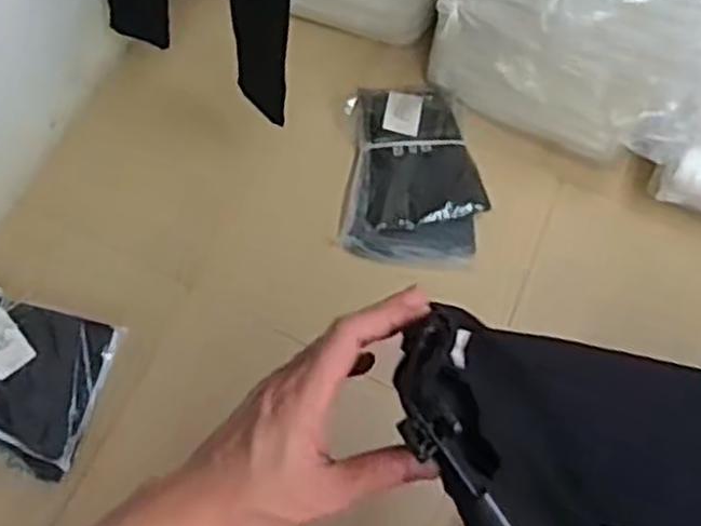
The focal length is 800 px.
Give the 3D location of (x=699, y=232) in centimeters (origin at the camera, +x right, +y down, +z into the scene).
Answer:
(76.2, -7.8, 183.6)

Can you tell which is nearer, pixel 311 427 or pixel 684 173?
pixel 311 427

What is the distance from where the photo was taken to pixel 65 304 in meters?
1.613

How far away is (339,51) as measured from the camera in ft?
5.894

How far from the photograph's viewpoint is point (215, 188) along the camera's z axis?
1.719 meters

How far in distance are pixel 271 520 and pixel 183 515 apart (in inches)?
1.85

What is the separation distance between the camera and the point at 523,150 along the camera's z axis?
71.50 inches

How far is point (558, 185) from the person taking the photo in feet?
5.968

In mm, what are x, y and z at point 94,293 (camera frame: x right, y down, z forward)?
(-536, 58, 1636)

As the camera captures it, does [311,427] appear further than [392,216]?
No

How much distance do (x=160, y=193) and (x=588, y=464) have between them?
1122mm

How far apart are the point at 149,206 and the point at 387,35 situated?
0.689 meters

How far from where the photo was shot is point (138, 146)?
169.4 cm

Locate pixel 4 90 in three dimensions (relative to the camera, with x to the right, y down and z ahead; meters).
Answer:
(-0.652, -0.327, 1.423)

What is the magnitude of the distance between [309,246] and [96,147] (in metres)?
0.509

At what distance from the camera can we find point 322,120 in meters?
1.786

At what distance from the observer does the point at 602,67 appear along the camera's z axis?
151.1cm

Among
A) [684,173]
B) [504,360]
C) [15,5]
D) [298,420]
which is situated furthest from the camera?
[684,173]

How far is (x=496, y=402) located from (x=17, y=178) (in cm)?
116.5

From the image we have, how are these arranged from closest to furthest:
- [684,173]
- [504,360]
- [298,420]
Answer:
[298,420], [504,360], [684,173]

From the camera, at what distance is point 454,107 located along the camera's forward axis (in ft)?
5.974

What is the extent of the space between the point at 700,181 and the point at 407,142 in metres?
0.622
